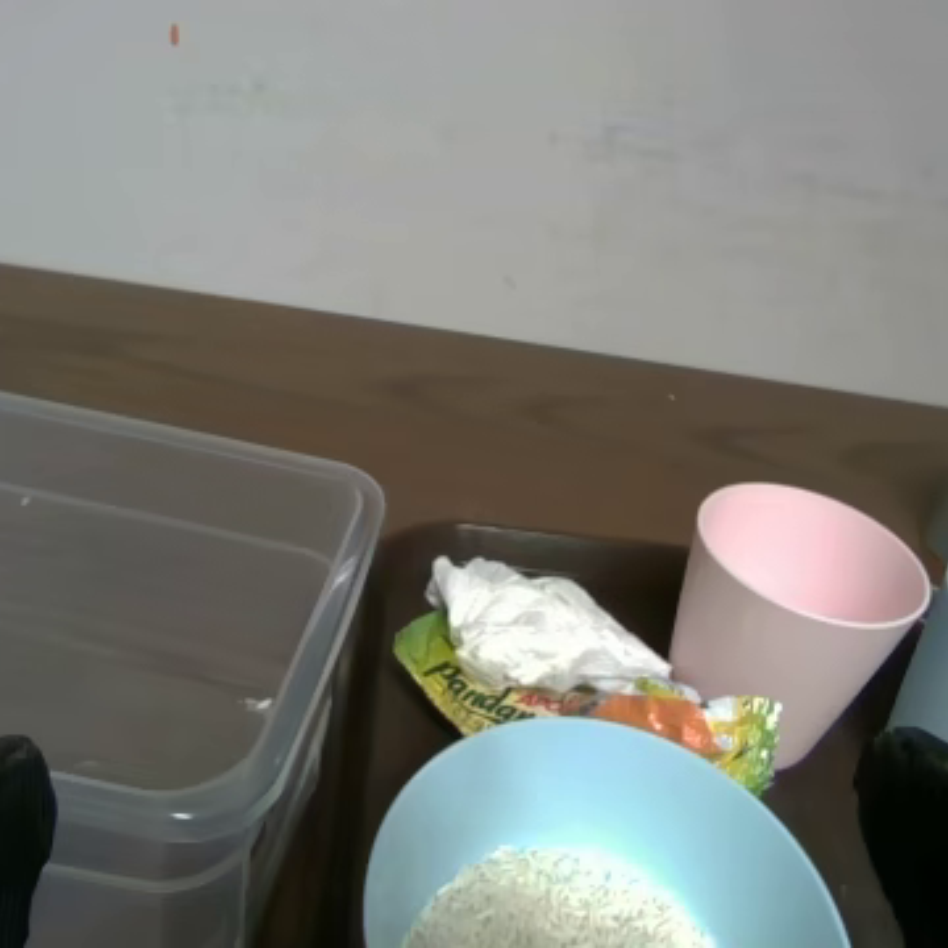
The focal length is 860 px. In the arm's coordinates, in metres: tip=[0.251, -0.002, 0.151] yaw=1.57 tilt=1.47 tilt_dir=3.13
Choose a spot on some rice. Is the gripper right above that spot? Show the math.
Rice: pixel (538, 896)
Going straight down, the gripper lands: below the image
Offset right in the image ≈ 0.047 m
Offset up in the image ≈ 0.078 m
Image right, in the arm's axes = (cos(yaw), sin(yaw)) = (cos(1.57), sin(1.57)) = (0.001, 1.000)
Image up, in the arm's axes = (-sin(yaw), cos(yaw)) = (-1.000, 0.001)
Move = offset right × image right + offset up × image up = 0.047 × (0.001, 1.000) + 0.078 × (-1.000, 0.001) = (-0.078, 0.047) m
Goal = tip + move = (0.251, -0.002) + (-0.078, 0.047) = (0.173, 0.045) m
Length of the move = √((-0.078)² + 0.047²) = 0.091 m
Lined up (within 0.02 m)? 0.091 ≥ 0.02, so no
